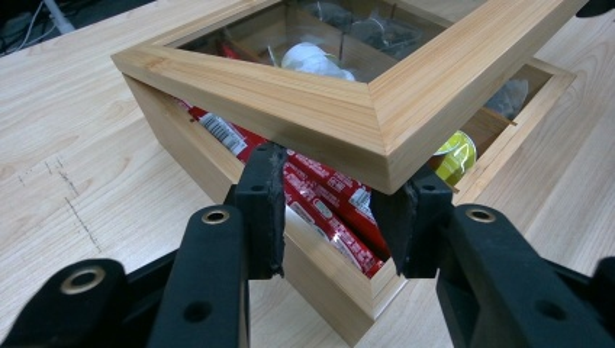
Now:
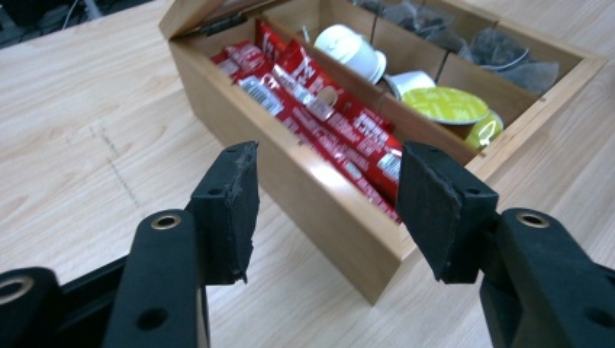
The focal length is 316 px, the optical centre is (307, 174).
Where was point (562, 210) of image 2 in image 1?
[538, 228]
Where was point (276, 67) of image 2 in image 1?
hidden
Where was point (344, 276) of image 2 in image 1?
[321, 316]
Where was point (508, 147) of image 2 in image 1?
[481, 179]
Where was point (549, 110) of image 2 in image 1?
[521, 135]
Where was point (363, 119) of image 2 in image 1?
hidden
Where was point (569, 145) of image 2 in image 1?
[543, 157]
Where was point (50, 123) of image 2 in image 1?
[0, 161]
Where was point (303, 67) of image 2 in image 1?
hidden
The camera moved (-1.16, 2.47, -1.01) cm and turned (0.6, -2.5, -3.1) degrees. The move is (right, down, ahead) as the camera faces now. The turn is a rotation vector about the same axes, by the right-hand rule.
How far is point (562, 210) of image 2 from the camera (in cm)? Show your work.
In image 1: (538, 228)
Lens distortion: small
Corrected for the turn = (538, 228) rotated by (-0.6, 2.5, 3.1) degrees = (557, 247)
Disparity in y = 247 − 210 = 37 px
Pixels from centre = 247 − 174 = 73 px
Depth = (focal length × move down − pixels from centre × move ahead) ÷ disparity = (316 × 2.47 − 73 × (-1.01)) ÷ 37 = (780.52 − (-73.73)) ÷ 37 = 854.25 ÷ 37 = 23.1 cm
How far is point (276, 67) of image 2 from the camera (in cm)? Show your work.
In image 1: hidden, so can't triangulate
Depth ≈ 21.8 cm
